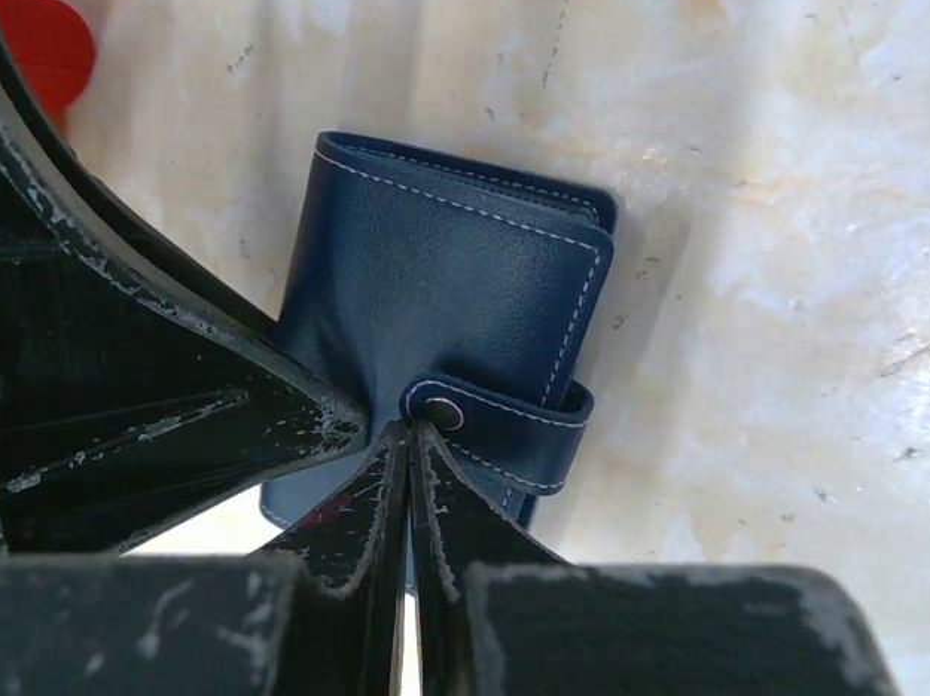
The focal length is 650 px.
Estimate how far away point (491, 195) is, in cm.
13.0
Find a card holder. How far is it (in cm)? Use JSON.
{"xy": [453, 256], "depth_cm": 13.6}
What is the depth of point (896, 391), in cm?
12.3
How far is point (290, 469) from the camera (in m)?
0.150
